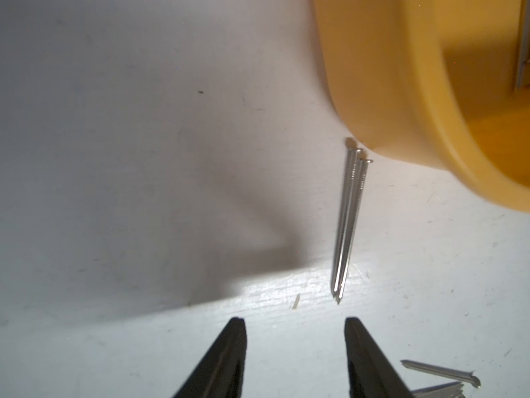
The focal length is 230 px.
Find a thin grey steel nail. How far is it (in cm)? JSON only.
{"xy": [353, 151], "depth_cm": 11.1}
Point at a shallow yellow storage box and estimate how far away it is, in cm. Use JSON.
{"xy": [419, 60], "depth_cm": 4.0}
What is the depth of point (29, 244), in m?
0.08
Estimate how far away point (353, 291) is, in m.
0.13
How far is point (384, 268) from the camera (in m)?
0.13
